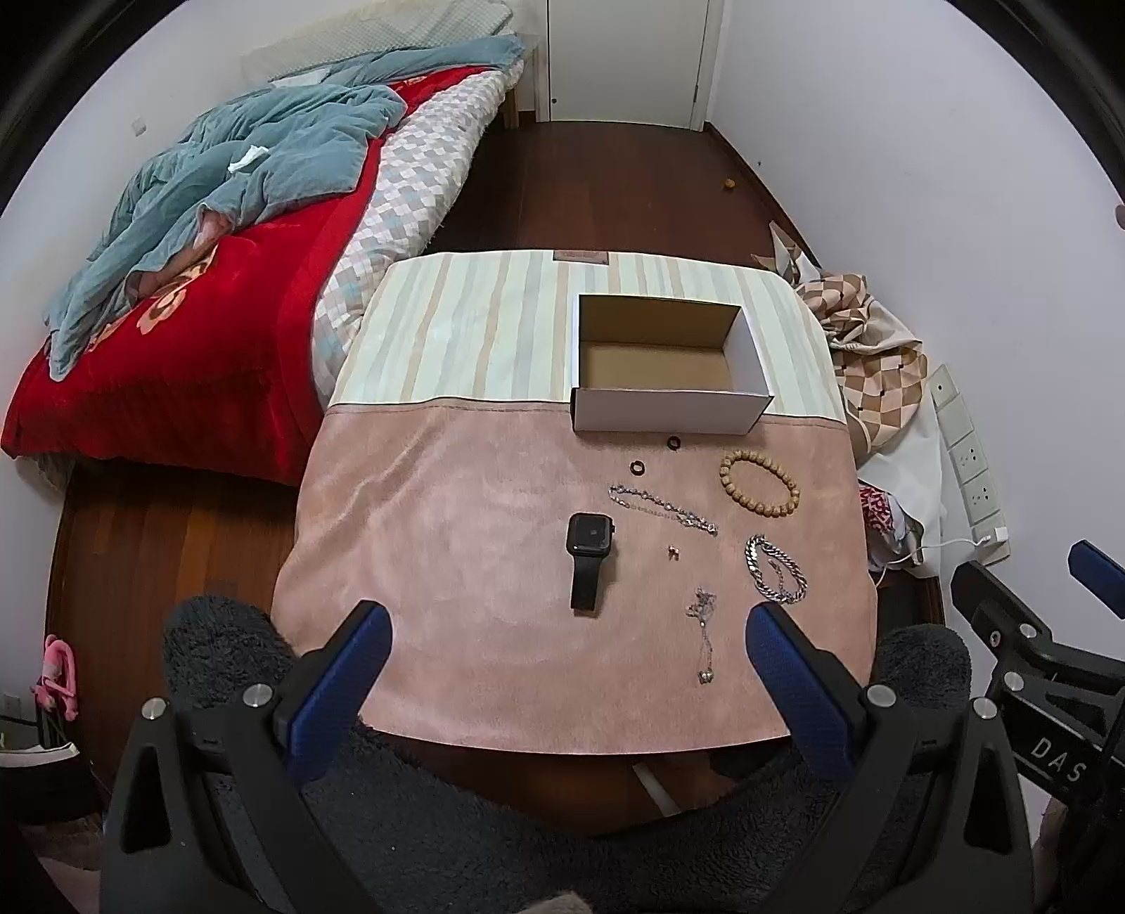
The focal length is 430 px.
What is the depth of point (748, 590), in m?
0.342
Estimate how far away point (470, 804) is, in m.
0.238
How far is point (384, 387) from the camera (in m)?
0.426
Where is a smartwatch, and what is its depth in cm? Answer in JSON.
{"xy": [588, 531], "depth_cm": 31.9}
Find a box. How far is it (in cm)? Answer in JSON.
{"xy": [650, 363], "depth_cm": 44.0}
